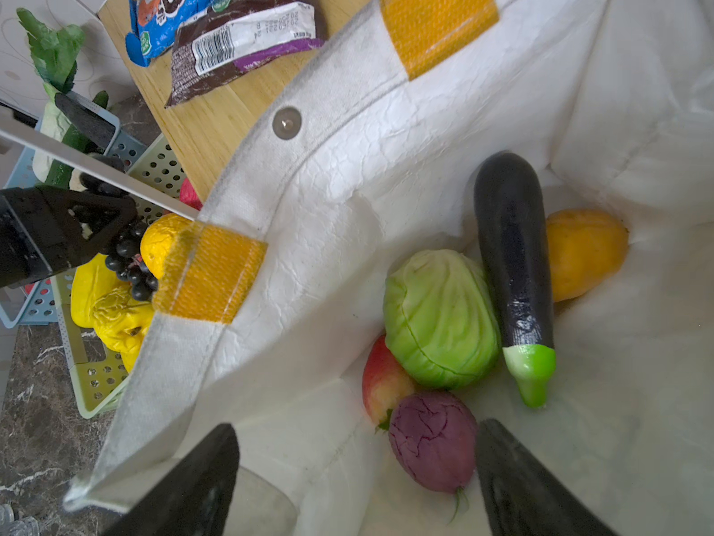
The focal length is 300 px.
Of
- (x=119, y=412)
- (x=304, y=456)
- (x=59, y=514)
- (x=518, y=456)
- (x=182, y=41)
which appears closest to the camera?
(x=518, y=456)

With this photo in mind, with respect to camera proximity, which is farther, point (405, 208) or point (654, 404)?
point (405, 208)

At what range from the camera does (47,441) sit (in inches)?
17.90

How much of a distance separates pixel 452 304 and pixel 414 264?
1.64 inches

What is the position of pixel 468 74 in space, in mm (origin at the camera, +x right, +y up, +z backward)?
(50, 81, -134)

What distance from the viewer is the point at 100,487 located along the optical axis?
0.363 feet

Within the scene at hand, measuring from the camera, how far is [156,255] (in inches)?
11.32

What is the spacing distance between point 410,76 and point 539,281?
141 millimetres

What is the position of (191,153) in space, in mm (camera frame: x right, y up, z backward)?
(-116, 75, -209)

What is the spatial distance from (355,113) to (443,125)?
47 mm

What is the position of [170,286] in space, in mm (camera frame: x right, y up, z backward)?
(-75, -7, -120)

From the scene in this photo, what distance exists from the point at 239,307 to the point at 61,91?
55.4cm

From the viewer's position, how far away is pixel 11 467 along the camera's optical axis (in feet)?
1.553

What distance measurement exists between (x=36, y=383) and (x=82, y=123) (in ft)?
1.299

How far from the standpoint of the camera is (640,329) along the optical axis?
0.604 feet

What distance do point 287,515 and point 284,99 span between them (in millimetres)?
154

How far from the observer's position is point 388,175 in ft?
0.573

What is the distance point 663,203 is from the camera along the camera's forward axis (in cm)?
17.8

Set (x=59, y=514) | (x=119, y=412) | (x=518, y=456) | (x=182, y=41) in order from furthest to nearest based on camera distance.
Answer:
(x=59, y=514)
(x=182, y=41)
(x=119, y=412)
(x=518, y=456)

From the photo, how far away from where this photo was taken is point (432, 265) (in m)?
0.215

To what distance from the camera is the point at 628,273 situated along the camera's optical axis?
213 millimetres

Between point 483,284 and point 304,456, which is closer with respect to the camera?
point 304,456

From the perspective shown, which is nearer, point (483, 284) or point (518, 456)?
point (518, 456)
